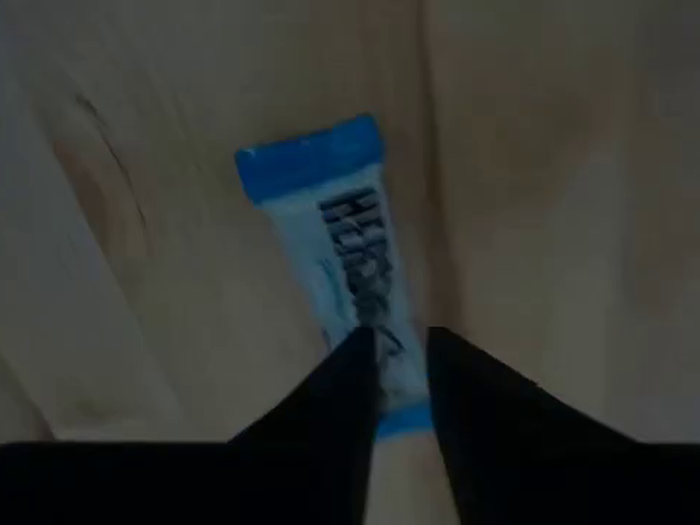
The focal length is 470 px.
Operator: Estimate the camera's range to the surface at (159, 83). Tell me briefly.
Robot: Seen from the camera, the surface at (159, 83) lies at a depth of 10.9 cm.
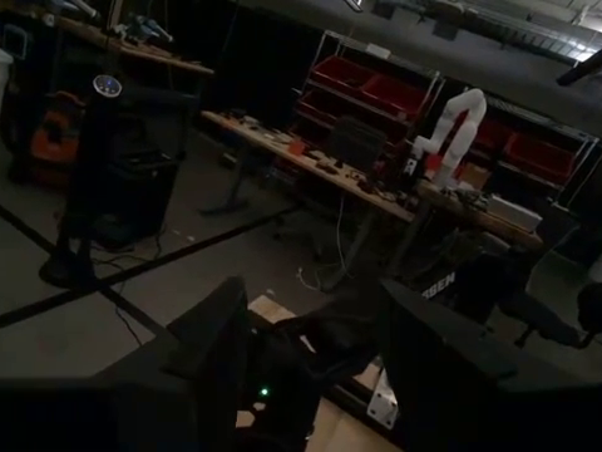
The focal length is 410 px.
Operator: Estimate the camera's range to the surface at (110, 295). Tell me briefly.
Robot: Seen from the camera, the surface at (110, 295) lies at a depth of 204.8 cm.
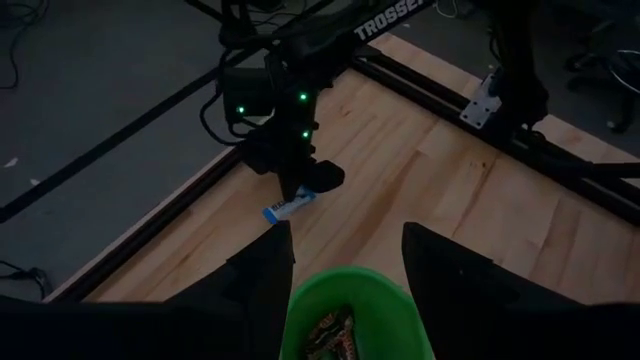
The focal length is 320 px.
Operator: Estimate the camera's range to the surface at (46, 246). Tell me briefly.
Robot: Seen from the camera, the surface at (46, 246) lies at a depth of 133.9 cm.
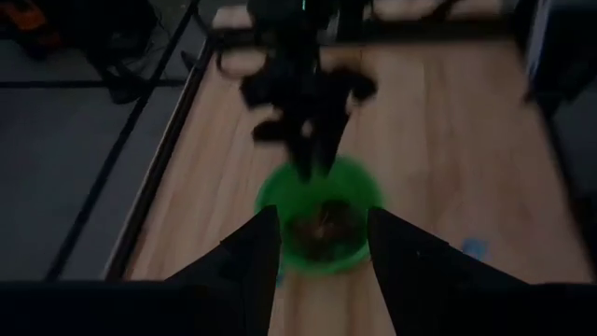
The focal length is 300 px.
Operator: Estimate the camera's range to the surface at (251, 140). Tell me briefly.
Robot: Seen from the camera, the surface at (251, 140) lies at a depth of 63.1 cm.
